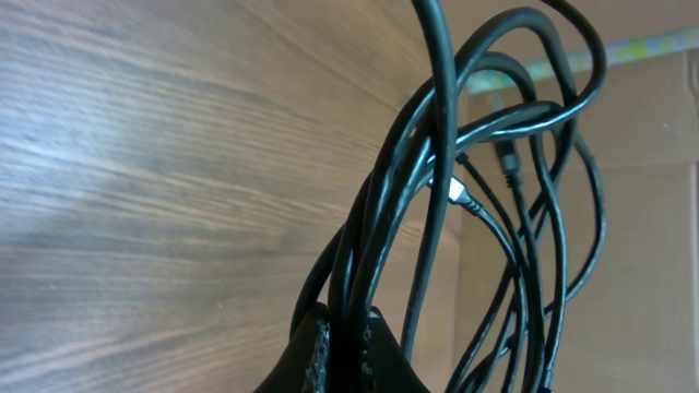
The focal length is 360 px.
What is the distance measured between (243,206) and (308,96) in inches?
7.48

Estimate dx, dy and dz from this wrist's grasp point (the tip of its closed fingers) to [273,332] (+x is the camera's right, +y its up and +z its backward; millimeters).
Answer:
(-100, -144, -368)

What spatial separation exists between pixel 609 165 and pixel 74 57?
85.4cm

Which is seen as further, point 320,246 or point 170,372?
point 320,246

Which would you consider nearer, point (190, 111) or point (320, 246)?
point (190, 111)

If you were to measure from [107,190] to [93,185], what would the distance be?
12 millimetres

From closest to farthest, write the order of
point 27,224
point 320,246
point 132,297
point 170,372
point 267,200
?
point 27,224, point 132,297, point 170,372, point 267,200, point 320,246

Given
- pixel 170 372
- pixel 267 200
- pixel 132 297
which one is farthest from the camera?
pixel 267 200

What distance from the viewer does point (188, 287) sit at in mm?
382

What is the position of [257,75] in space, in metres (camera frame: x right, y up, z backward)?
(-0.118, 0.153, -0.448)

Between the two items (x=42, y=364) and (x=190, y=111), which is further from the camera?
(x=190, y=111)

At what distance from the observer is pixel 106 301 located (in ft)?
1.068

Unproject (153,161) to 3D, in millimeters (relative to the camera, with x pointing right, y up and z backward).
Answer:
(-199, 36, -357)

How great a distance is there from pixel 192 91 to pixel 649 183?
781mm

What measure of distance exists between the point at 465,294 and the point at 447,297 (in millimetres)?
55

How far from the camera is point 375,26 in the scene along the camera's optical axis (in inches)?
24.90

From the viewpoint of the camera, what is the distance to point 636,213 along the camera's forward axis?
659 mm

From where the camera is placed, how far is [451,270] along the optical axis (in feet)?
2.758

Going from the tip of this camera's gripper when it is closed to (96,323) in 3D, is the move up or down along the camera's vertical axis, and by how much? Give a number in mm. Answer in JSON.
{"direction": "down", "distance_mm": 82}

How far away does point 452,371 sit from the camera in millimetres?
841

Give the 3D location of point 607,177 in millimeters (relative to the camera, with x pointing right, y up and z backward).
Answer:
(510, 39, -698)

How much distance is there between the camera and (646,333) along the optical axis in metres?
0.624

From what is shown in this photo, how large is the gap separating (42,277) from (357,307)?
1.095 ft

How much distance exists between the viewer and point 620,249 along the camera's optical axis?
66.6cm

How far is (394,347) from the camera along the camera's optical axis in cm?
6.9

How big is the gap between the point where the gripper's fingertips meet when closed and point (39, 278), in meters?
0.324

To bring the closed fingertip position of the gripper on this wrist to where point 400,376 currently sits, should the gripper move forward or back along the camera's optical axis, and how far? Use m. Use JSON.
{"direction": "back", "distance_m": 0.036}
